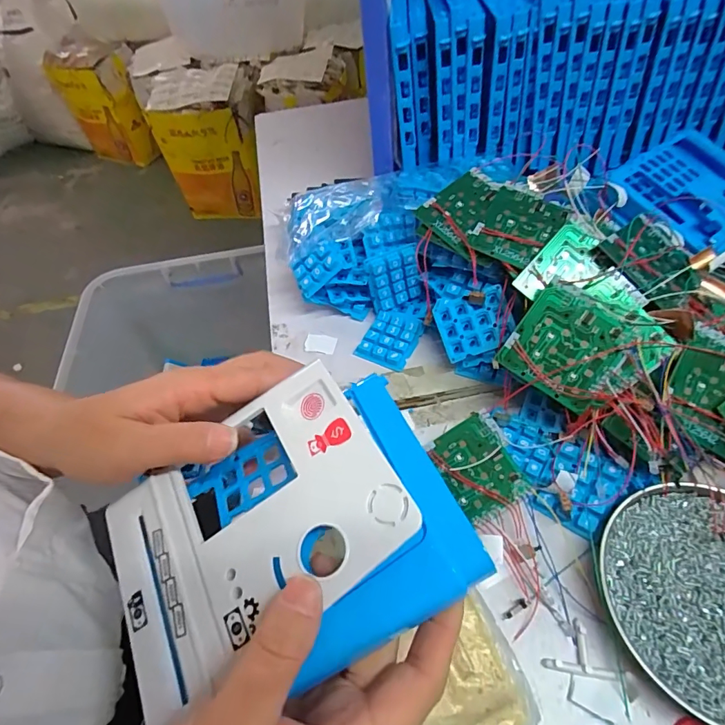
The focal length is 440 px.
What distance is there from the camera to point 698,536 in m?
0.296

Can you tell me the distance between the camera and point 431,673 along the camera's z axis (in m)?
0.178

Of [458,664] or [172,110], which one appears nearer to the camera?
[458,664]

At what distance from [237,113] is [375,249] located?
1.226m

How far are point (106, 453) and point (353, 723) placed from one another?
163 millimetres

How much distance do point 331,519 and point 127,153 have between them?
7.353ft

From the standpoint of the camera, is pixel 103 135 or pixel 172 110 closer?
pixel 172 110

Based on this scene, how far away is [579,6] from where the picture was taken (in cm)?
39.9

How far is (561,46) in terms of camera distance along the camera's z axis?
428 mm

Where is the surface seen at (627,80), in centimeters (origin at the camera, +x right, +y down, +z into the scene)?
(27.0, -28.6, 44.5)

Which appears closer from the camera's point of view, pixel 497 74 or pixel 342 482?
pixel 342 482

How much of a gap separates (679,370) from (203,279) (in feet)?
3.146

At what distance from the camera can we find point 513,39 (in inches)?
16.16

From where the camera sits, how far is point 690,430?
301 millimetres

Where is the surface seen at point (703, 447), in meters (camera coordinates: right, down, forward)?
(0.238, 0.059, 0.305)

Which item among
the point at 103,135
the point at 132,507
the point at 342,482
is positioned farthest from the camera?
the point at 103,135

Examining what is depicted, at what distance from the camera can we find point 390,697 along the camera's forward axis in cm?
16.9

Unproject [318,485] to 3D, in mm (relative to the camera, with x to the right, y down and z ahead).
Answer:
(-21, 58, 207)

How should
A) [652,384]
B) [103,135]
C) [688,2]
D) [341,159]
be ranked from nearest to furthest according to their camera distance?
[652,384]
[688,2]
[341,159]
[103,135]

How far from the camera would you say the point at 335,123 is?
69.7 centimetres

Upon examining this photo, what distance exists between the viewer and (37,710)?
0.194 metres

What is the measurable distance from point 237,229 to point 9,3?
1.298 m

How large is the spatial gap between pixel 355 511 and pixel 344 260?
0.839ft
